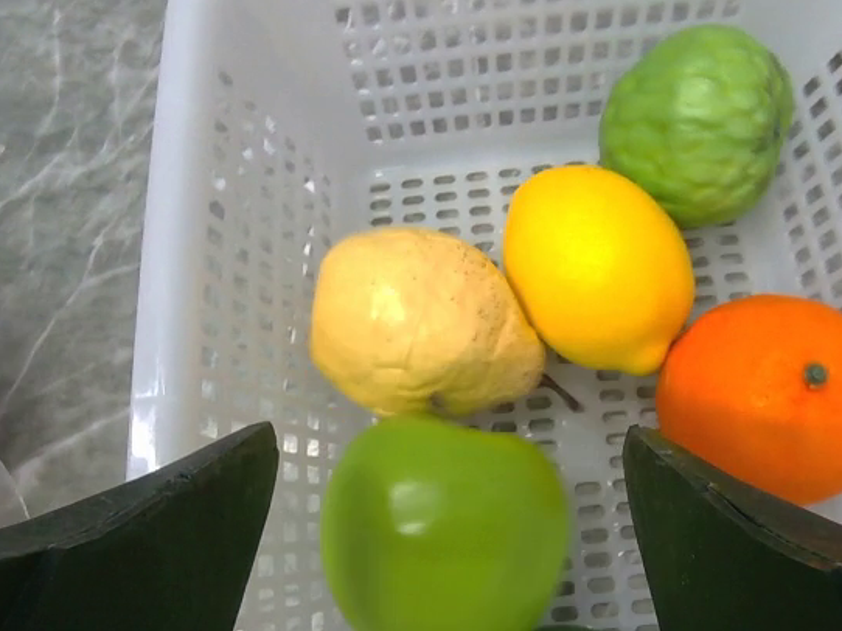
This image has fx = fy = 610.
Input: In pixel coordinates with the origin at the top-left and y increasing downward, which has the larger y value: the green fruit at pixel (696, 120) or the yellow fruit at pixel (597, 257)?
Output: The yellow fruit
Input: Measuring distance in pixels from the image's bottom edge, which of the yellow fruit at pixel (597, 257) or the green fruit at pixel (696, 120) is closer?
Output: The yellow fruit
